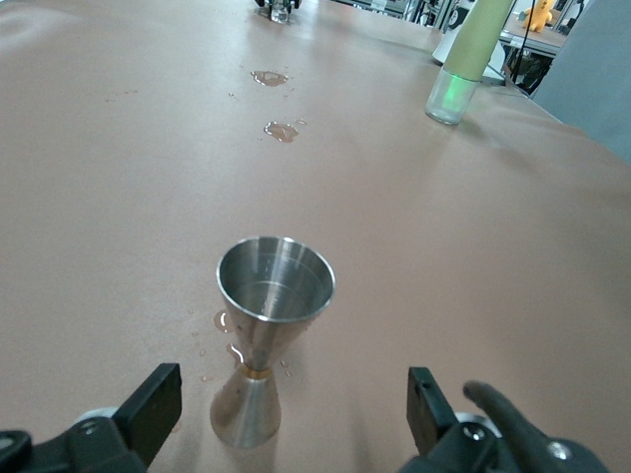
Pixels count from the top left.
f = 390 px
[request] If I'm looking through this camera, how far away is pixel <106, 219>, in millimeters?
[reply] 325 mm
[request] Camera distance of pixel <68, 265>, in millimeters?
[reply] 279 mm
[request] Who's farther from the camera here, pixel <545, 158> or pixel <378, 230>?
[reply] pixel <545, 158>
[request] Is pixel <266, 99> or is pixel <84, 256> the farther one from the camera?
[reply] pixel <266, 99>
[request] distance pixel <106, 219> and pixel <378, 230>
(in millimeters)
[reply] 255 mm
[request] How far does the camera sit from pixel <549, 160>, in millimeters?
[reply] 697 mm
